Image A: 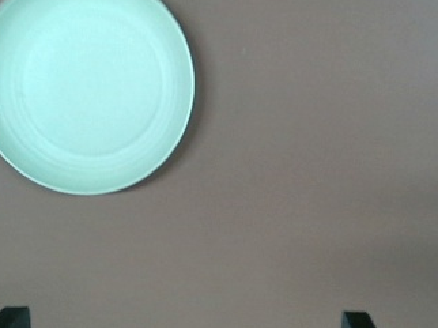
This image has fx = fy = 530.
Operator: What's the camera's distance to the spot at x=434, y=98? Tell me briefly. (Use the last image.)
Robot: The camera sees the spot at x=434, y=98 at a depth of 0.534 m.
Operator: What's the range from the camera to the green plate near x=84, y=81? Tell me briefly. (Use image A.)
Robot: The green plate near x=84, y=81 is at a depth of 0.546 m.
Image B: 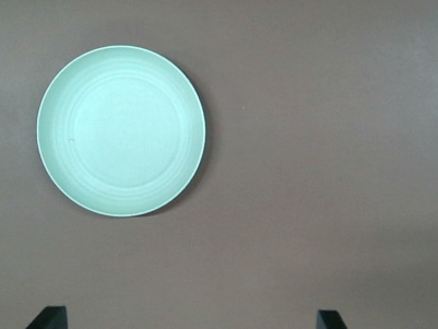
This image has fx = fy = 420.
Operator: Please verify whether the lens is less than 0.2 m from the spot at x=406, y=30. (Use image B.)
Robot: no
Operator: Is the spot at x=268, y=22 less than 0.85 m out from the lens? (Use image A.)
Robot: yes
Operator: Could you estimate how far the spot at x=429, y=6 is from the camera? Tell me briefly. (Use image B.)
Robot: From the lens, the spot at x=429, y=6 is about 0.554 m away.
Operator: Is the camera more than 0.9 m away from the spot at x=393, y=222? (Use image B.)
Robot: no
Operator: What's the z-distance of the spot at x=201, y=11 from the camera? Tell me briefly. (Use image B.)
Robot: The spot at x=201, y=11 lies at roughly 0.572 m from the camera.
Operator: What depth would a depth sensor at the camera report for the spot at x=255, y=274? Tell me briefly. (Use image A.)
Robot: Relative to the camera, the spot at x=255, y=274 sits at a depth of 0.570 m.
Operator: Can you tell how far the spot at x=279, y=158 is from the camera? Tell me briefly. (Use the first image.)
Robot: Relative to the camera, the spot at x=279, y=158 sits at a depth of 0.552 m.
